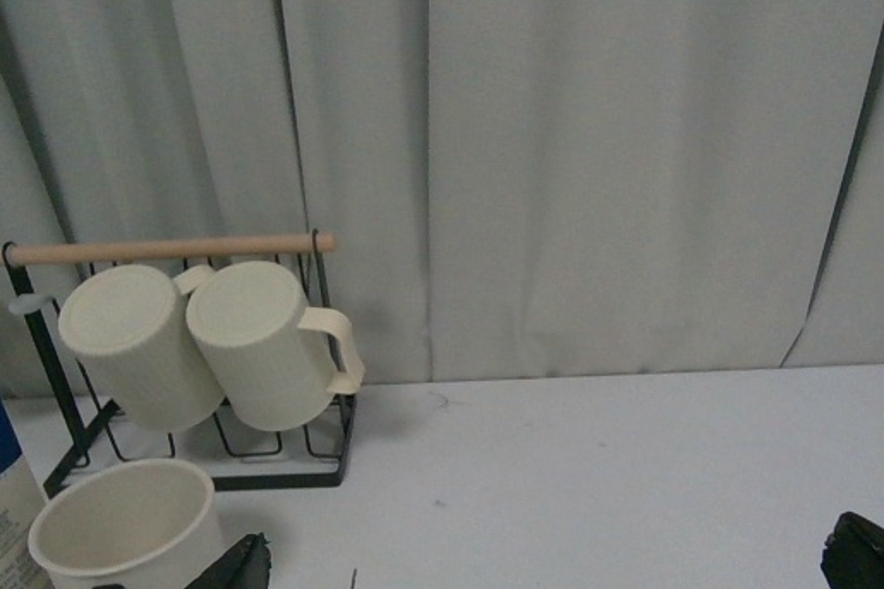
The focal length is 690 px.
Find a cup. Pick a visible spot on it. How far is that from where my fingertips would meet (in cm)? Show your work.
Where the fingertips would meet: pixel (517, 538), depth ≈ 10.0 cm
Cup: pixel (260, 333), depth ≈ 42.3 cm
Ahead = object depth - fingertip depth = 42.3 - 10.0 = 32.3 cm
Right of the fingertips ≈ -13.4 cm
Down from the fingertips ≈ -5.4 cm
Total distance = sqrt(ahead^2 + right^2 + down^2) = sqrt(32.3^2 + (-13.4)^2 + (-5.4)^2) = 35.4 cm
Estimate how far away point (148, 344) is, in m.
0.42
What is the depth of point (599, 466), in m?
0.54
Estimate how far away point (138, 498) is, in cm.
41.3
